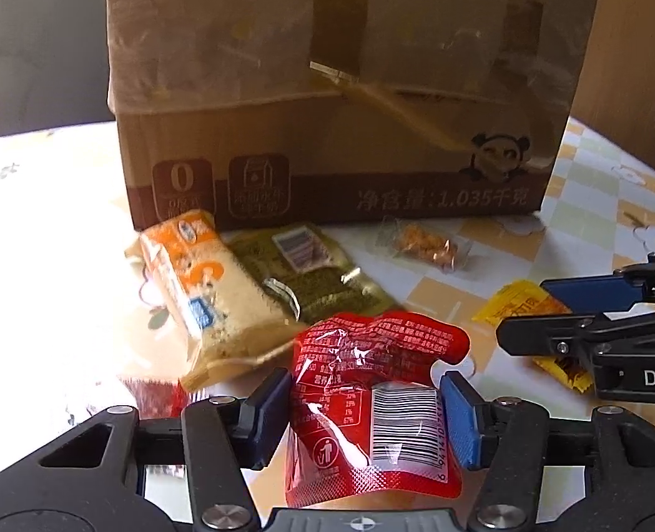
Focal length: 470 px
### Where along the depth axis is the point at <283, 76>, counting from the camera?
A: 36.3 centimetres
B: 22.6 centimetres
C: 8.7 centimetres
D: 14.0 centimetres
B

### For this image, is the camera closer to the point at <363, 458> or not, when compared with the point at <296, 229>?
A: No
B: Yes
B

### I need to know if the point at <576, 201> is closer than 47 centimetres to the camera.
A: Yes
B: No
A

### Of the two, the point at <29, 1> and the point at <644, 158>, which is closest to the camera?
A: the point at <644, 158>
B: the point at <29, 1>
A

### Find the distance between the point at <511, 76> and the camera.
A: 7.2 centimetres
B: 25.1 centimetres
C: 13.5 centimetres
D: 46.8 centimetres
B

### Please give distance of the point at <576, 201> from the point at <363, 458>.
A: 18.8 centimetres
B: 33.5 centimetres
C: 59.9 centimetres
B

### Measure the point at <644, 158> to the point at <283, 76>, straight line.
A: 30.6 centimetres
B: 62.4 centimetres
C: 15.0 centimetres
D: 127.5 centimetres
B

